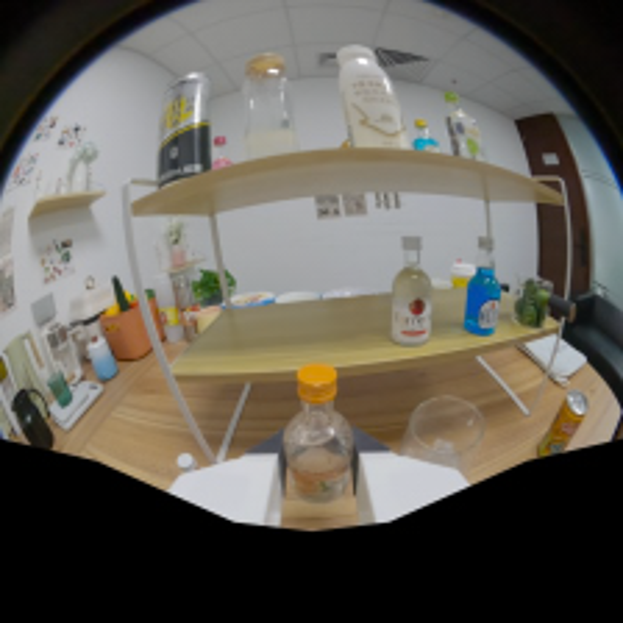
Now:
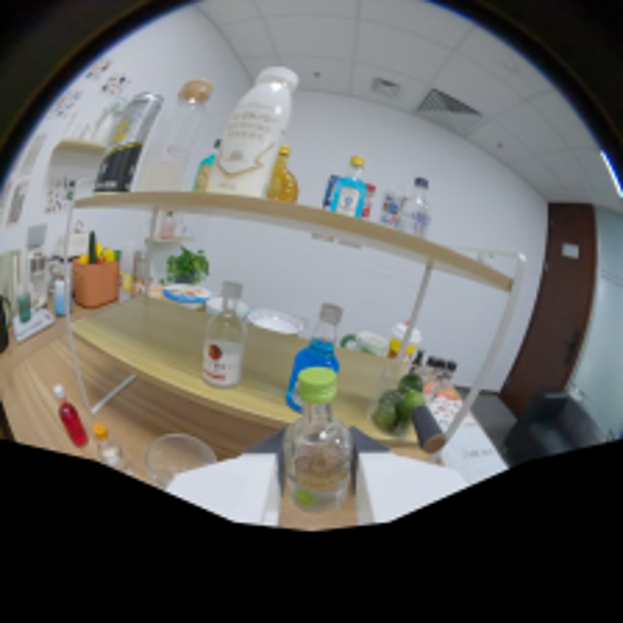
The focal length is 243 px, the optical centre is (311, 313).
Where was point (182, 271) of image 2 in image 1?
[210, 291]
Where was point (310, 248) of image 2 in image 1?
[320, 230]
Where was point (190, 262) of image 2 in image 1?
[215, 281]
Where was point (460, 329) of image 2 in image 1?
hidden
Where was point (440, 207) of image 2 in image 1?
hidden
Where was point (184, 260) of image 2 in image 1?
[208, 280]
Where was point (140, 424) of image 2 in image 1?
hidden
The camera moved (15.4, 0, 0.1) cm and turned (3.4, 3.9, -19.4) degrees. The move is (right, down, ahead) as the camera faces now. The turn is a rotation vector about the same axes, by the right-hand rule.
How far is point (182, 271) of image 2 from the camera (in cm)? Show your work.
Same point in image 1: (210, 291)
Lens distortion: too large to triangulate
Estimated depth ≈ 130.8 cm
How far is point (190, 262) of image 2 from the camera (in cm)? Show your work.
Same point in image 1: (215, 281)
Lens distortion: too large to triangulate
Estimated depth ≈ 132.6 cm
